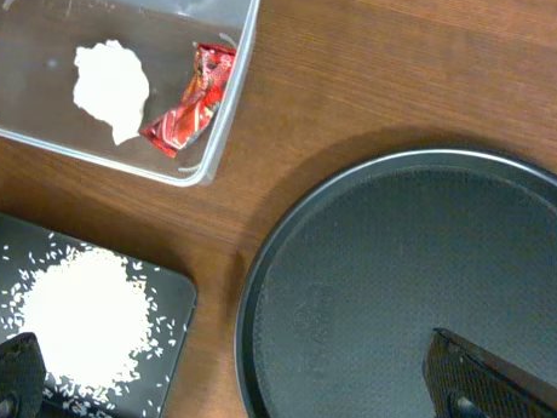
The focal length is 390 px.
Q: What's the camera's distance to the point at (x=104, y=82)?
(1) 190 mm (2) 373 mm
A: (2)
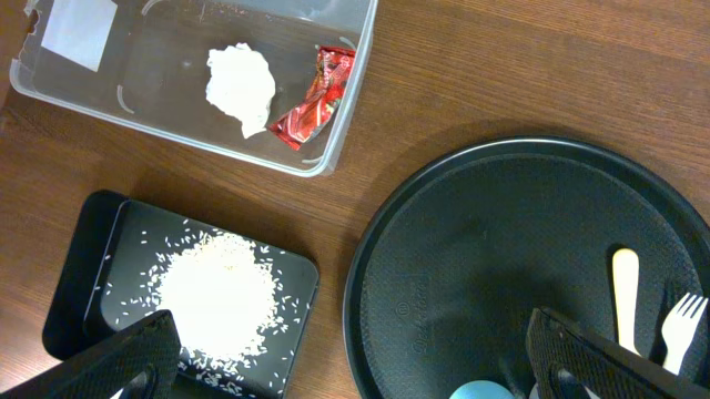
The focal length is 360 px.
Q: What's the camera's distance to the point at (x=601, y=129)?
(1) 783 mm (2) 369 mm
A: (2)
